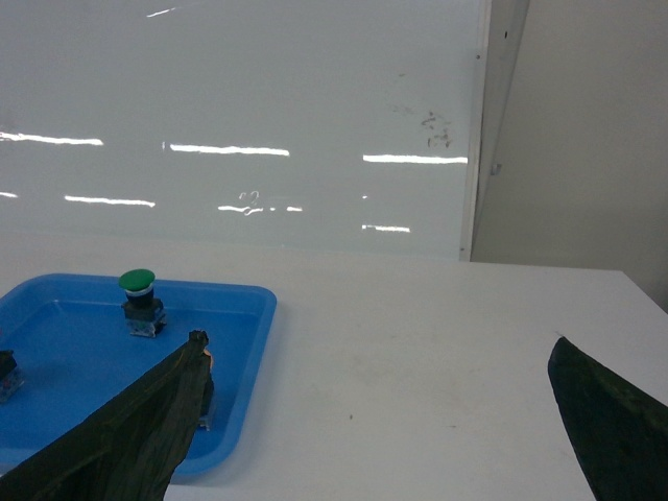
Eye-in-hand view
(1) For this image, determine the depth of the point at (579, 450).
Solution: Approx. 3.5 inches
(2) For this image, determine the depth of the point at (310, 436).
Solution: Approx. 15.3 inches
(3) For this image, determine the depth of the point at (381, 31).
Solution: Approx. 25.6 inches
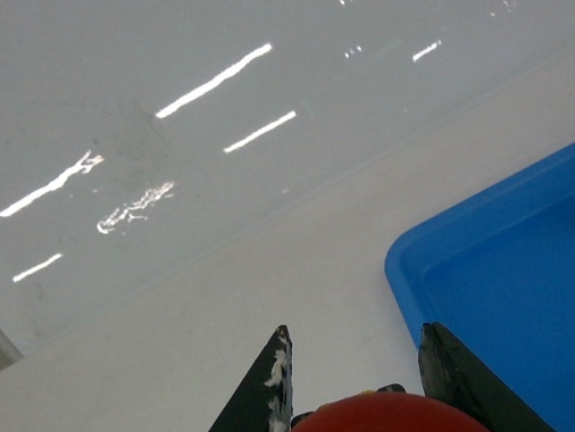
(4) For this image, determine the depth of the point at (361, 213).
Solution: Approx. 19.0 inches
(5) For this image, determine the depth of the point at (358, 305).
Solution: Approx. 15.5 inches
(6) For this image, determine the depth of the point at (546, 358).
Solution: Approx. 11.0 inches
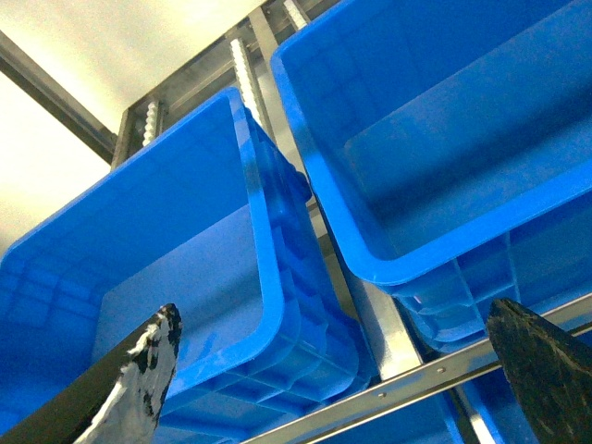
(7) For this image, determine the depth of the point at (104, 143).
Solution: Approx. 35.0 inches
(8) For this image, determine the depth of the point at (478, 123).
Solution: Approx. 16.6 inches
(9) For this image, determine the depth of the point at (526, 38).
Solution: Approx. 17.4 inches
